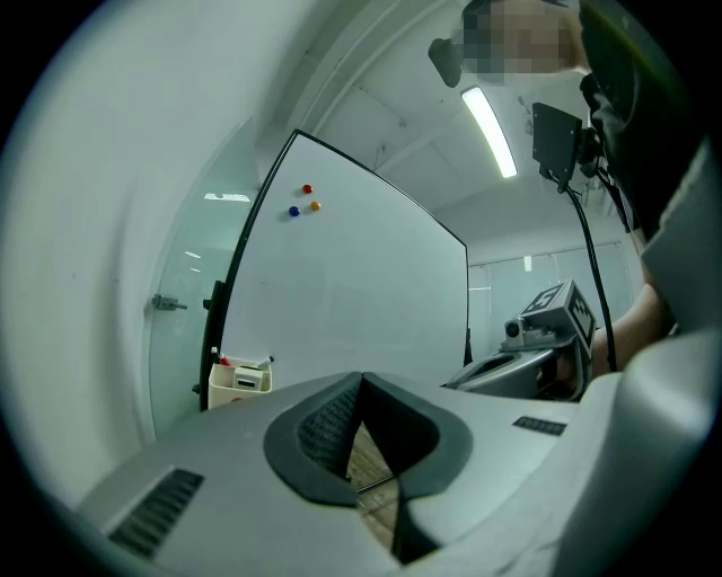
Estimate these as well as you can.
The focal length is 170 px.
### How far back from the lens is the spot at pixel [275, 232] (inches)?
Roughly 16 inches from the viewpoint.

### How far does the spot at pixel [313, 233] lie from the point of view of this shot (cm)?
Approximately 46 centimeters.

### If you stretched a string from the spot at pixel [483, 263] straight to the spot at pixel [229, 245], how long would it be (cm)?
About 363 centimeters apart.

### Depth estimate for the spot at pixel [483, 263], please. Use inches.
I'd say 104 inches.

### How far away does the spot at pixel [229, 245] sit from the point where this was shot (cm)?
I'd estimate 126 centimeters.

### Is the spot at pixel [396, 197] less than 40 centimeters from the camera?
No.

